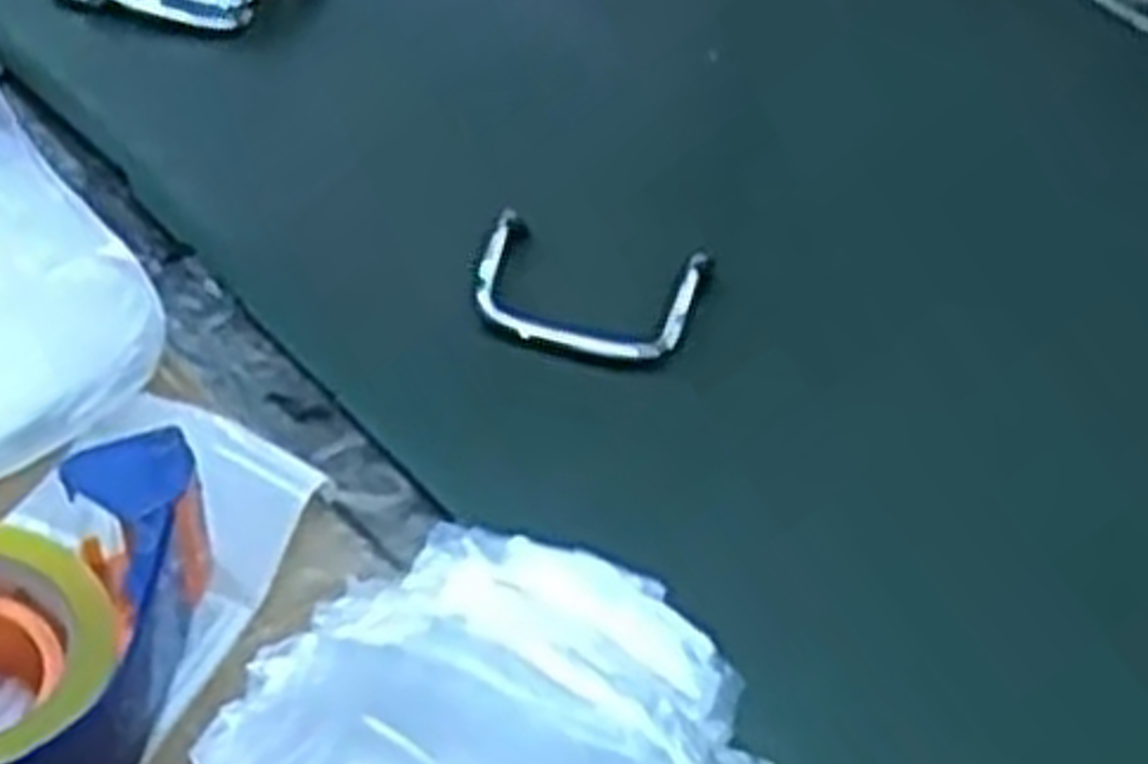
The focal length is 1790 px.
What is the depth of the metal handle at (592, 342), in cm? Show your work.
Edge pixels: (473, 270), (691, 319)
Physical size ≈ 9.2 cm
Apparent size = √((691 - 473)² + (319 - 270)²) = 223 px
Distance = focal length × physical size / apparent size = 1790 × 9.2 / 223 = 73.8 cm
